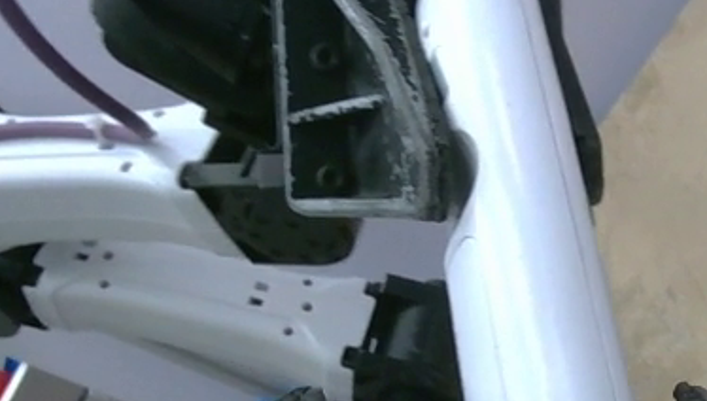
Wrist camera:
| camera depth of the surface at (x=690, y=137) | 54 cm |
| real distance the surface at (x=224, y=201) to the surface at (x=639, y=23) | 47 cm |
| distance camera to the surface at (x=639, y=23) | 69 cm |
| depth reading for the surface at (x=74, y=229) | 44 cm |
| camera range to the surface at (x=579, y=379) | 11 cm |
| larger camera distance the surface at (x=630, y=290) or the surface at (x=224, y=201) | The surface at (x=630, y=290) |
